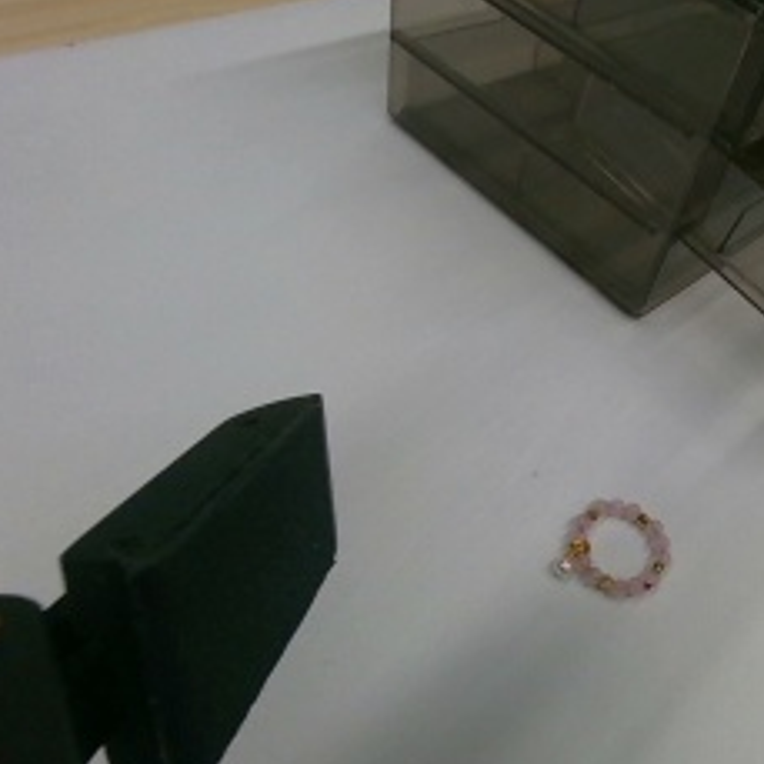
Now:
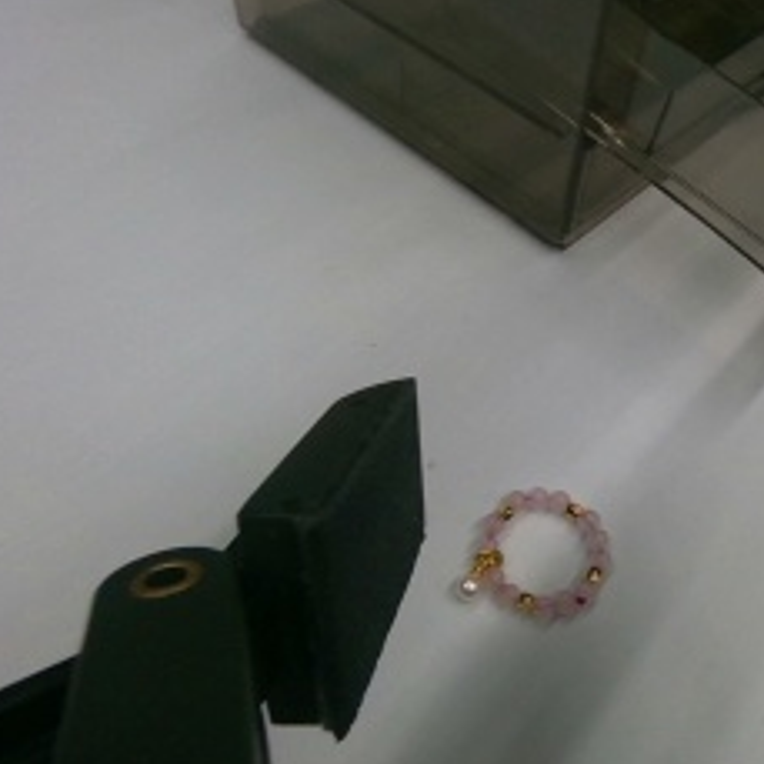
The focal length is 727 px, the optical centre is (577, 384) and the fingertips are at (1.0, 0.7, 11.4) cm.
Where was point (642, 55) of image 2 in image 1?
[722, 179]
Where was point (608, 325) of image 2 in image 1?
[673, 380]
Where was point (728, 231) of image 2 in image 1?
out of view
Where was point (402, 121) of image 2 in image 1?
[515, 203]
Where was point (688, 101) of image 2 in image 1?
[754, 216]
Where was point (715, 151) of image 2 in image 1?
[761, 250]
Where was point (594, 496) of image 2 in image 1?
[659, 510]
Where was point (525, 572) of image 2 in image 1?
[606, 560]
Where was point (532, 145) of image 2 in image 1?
[618, 231]
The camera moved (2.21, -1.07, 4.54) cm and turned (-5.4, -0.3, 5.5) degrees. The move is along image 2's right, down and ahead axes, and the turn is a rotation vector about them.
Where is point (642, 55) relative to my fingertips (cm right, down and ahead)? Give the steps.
Same point in image 1: (722, 179)
Lens distortion: small
Without the rotation = (722, 179) rotated by (5.4, 0.3, -5.5) degrees = (706, 89)
Disparity in x = 706 − 642 = 64 px
Pixels from centre = 706 − 577 = 129 px
Depth = (focal length × move right − pixels from centre × move ahead) / disparity = (727 × 2.21 − 129 × 4.54) / 64 = (1606.67 − 585.66) / 64 = 1021.01 / 64 = 16.0 cm
Right of the camera = (x − centre x) × depth / focal length = (642 − 577) × 16.0 / 727 = 1.4 cm
Down from the camera = (y − centre y) × depth / focal length = (55 − 384) × 16.0 / 727 = -7.2 cm
From the fingertips = (right, down, depth) − fingertips = (1.4, -7.2, 16.0) − (1.0, 0.7, 11.4) = (0.4, -7.9, 4.6) cm
Between the fingers? no
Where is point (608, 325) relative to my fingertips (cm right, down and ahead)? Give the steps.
Same point in image 1: (673, 380)
Lens distortion: small
Without the rotation = (673, 380) rotated by (5.4, 0.3, -5.5) degrees = (673, 302)
Disparity in x = 673 − 608 = 65 px
Pixels from centre = 673 − 577 = 96 px
Depth = (focal length × move right − pixels from centre × move ahead) / disparity = (727 × 2.21 − 96 × 4.54) / 65 = (1606.67 − 435.84) / 65 = 1170.83 / 65 = 18.0 cm
Right of the camera = (x − centre x) × depth / focal length = (608 − 577) × 18.0 / 727 = 0.8 cm
Down from the camera = (y − centre y) × depth / focal length = (325 − 384) × 18.0 / 727 = -1.5 cm
From the fingertips = (right, down, depth) − fingertips = (0.8, -1.5, 18.0) − (1.0, 0.7, 11.4) = (-0.2, -2.2, 6.6) cm
Between the fingers? no
